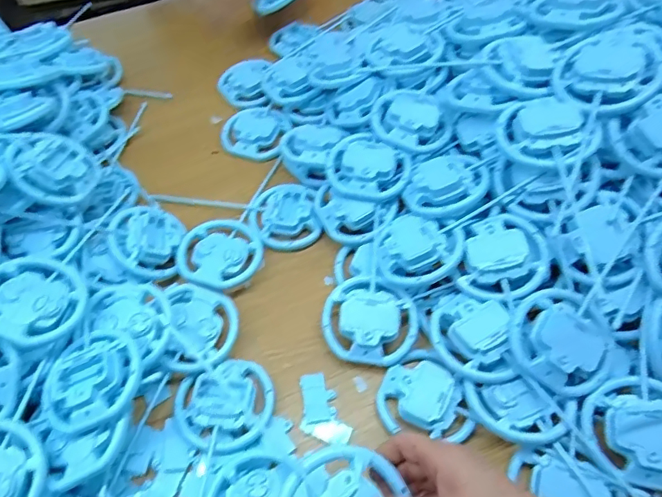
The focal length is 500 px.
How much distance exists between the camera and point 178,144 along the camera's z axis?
1365 millimetres

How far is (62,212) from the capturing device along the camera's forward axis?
594 millimetres

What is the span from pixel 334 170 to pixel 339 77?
6.82 inches

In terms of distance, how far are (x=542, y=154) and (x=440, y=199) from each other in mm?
117

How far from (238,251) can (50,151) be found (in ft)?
0.839

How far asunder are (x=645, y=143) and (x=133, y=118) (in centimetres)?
73.8

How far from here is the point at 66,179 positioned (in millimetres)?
574

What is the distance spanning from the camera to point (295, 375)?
0.570 meters

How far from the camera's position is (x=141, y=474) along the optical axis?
1.619 feet

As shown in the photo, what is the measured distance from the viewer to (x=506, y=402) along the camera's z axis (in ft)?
1.690

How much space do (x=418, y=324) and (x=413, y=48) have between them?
0.381 m

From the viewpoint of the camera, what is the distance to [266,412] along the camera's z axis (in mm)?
531

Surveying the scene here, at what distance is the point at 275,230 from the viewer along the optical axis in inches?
26.10

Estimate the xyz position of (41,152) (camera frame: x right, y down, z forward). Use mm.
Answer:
(-348, -115, 575)

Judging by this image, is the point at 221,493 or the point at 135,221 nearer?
the point at 221,493

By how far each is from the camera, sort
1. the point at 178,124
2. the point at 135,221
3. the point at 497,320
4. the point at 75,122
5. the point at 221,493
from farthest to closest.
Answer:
the point at 178,124 > the point at 75,122 > the point at 135,221 > the point at 497,320 > the point at 221,493

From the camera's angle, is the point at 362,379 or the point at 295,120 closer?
the point at 362,379

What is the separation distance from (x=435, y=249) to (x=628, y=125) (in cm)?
24.8

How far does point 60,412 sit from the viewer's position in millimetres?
470

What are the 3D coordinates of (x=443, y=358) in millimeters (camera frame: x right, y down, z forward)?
(117, 116, 539)

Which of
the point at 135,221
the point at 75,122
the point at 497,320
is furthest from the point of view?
the point at 75,122

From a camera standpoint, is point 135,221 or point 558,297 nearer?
point 558,297

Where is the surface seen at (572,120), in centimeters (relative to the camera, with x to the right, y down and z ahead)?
(25.9, -13.9, 56.2)
